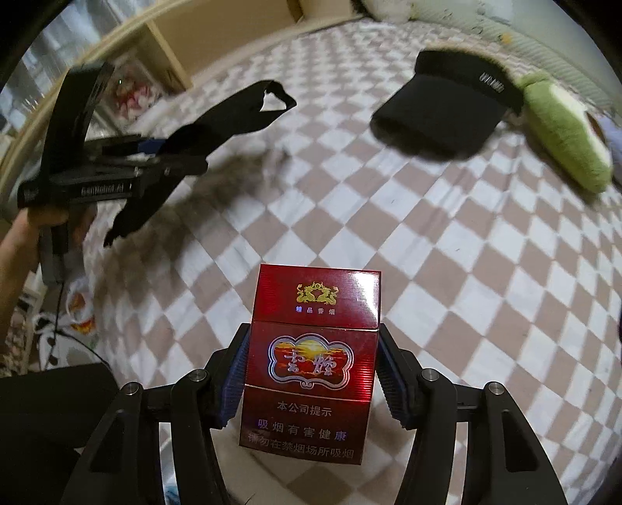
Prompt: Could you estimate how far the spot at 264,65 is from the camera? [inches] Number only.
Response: 16.3

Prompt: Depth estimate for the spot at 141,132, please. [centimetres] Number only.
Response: 39.9

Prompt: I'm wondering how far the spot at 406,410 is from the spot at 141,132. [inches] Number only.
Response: 26.4

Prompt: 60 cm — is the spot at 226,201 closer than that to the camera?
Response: Yep

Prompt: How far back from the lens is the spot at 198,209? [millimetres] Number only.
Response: 254

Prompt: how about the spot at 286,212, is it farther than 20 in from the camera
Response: Nope

